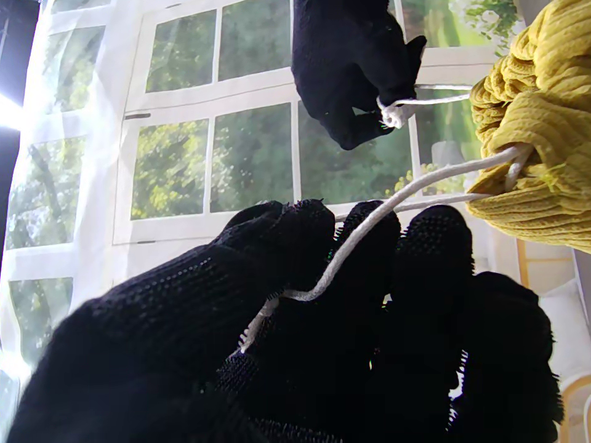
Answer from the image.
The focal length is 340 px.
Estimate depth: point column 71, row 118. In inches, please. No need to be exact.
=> 30 inches
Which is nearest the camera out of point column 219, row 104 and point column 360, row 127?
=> point column 360, row 127
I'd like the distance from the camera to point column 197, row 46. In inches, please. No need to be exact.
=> 29 inches
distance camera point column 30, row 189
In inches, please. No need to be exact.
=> 30 inches
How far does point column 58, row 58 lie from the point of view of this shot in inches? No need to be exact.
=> 32 inches
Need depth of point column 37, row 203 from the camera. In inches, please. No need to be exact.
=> 30 inches
